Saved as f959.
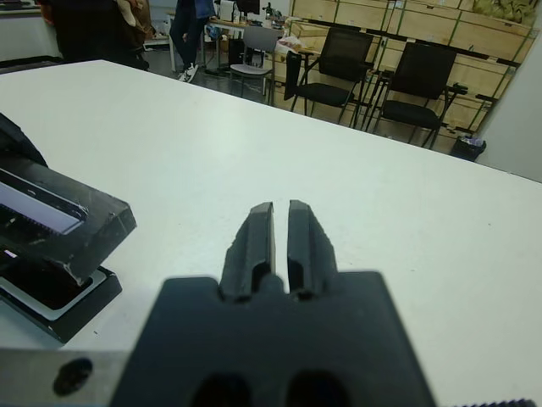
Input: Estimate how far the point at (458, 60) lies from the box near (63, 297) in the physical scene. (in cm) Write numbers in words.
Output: Two hundred ninety-six centimetres.
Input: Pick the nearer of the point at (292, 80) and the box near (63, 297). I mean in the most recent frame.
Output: The box near (63, 297).
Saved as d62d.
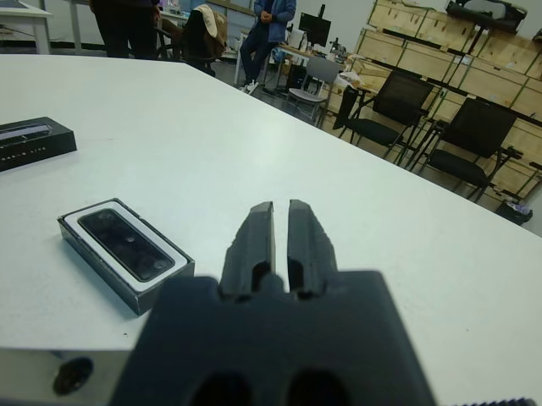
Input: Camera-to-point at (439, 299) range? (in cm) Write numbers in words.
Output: Twenty-seven centimetres.
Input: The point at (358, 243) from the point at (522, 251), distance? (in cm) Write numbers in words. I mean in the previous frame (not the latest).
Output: Twenty-one centimetres.
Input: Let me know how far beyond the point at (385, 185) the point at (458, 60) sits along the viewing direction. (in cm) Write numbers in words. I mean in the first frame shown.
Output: One hundred seventy-five centimetres.
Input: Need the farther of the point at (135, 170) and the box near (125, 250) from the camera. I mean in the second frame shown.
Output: The point at (135, 170).
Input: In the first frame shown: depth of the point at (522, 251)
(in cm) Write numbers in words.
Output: Thirty centimetres.
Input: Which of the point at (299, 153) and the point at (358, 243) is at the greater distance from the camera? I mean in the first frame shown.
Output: The point at (299, 153).
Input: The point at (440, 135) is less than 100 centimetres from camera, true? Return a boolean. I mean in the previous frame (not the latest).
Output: False
